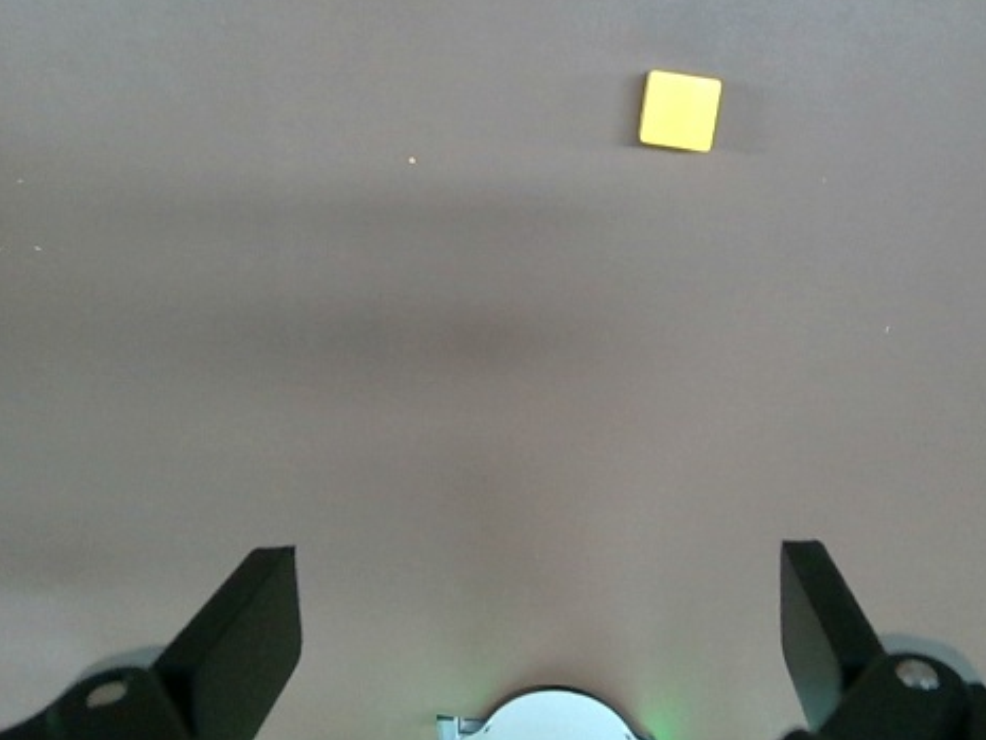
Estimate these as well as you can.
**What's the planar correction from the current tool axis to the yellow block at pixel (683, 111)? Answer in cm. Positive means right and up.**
7.6, 11.4

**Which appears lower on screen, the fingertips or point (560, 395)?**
the fingertips

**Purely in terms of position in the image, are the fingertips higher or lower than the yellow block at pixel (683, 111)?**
lower

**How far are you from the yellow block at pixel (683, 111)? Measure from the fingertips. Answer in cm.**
43.8

